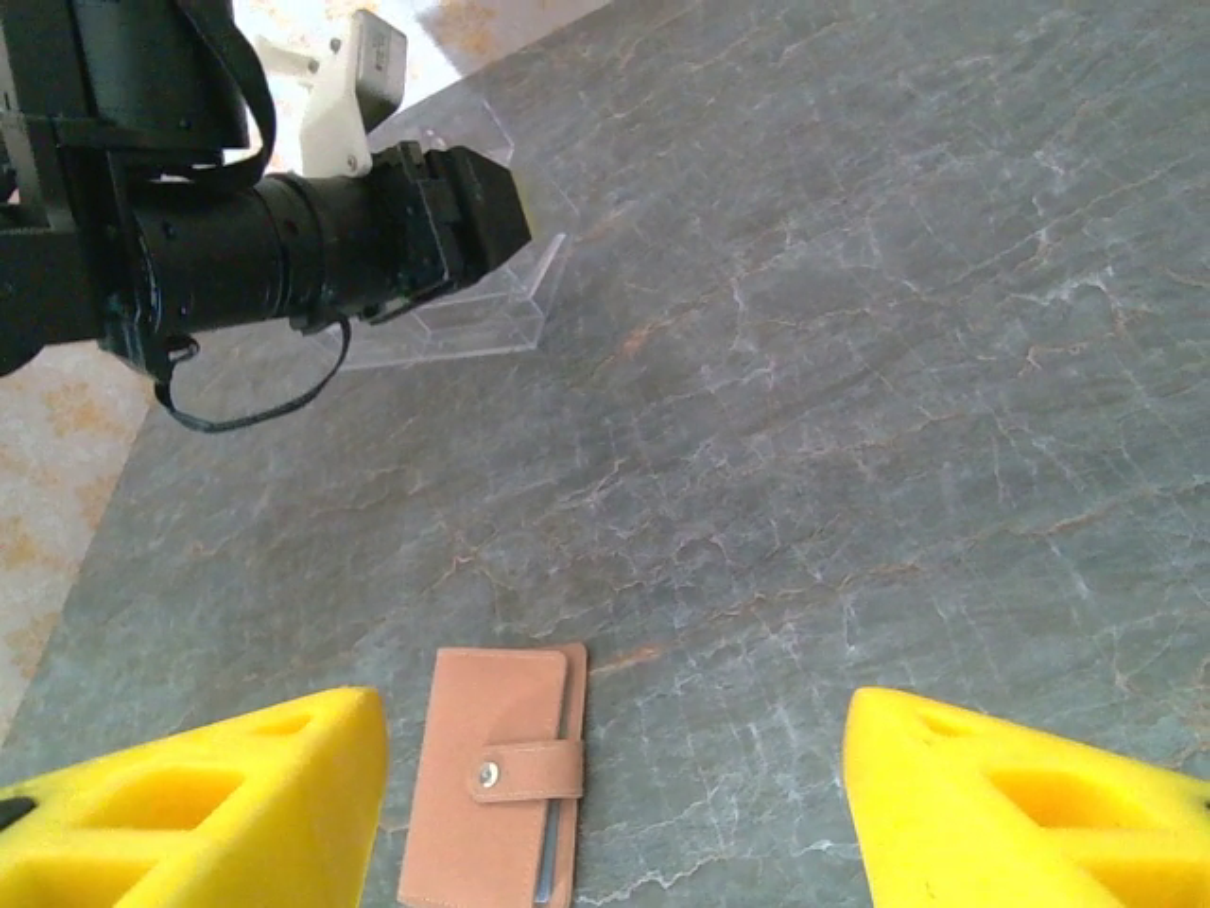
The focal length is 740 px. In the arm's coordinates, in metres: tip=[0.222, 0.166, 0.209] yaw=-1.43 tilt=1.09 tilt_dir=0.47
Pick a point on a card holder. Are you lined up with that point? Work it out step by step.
Card holder: pixel (496, 776)
Spot straight below the gripper: (941, 823)
Error right in the image ≈ -0.163 m
Error up in the image ≈ 0.023 m
Image right, in the arm's axes = (cos(yaw), sin(yaw)) = (cos(-1.43), sin(-1.43)) = (0.140, -0.990)
Image up, in the arm's axes = (-sin(yaw), cos(yaw)) = (0.990, 0.140)
Move = error right × image right + error up × image up = -0.163 × (0.140, -0.990) + 0.023 × (0.990, 0.140) = (0.000, 0.165) m
Target = tip + move = (0.222, 0.166) + (0.000, 0.165) = (0.222, 0.331) m
Length of the move = √(0.000² + 0.165²) = 0.165 m
Lined up (within 0.02 m)? 0.165 ≥ 0.02, so no
